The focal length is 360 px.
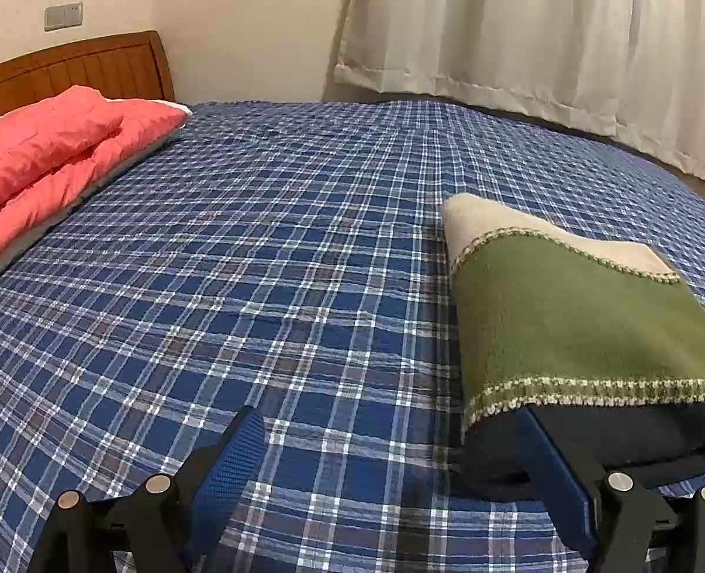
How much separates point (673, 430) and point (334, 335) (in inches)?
9.41

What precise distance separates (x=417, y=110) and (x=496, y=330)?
1.015 m

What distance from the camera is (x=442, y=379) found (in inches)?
8.85

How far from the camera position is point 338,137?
2.299 ft

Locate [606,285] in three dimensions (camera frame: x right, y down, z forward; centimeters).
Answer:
(17.9, -0.4, 20.8)

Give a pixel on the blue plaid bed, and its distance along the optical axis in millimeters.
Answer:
[269,302], 286 millimeters

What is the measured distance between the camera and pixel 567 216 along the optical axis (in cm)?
45.1

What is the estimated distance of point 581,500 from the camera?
5.7cm

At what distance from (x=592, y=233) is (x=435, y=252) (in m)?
0.260

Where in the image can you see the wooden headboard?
[52, 74]

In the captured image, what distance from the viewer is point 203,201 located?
46.3 cm

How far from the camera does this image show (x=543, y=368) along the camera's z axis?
6.18 inches

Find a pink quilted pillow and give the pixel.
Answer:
(17, 173)

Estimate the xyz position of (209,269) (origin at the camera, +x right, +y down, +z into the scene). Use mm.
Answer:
(-136, -17, 323)

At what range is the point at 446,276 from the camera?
32.1cm

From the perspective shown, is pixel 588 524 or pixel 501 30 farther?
pixel 501 30

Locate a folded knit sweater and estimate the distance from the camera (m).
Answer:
(579, 325), 0.178 m

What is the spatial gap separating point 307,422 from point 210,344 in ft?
0.324

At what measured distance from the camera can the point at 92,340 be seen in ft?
0.791

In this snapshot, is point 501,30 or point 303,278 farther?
point 501,30

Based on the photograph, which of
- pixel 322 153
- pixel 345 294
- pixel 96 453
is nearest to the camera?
pixel 96 453
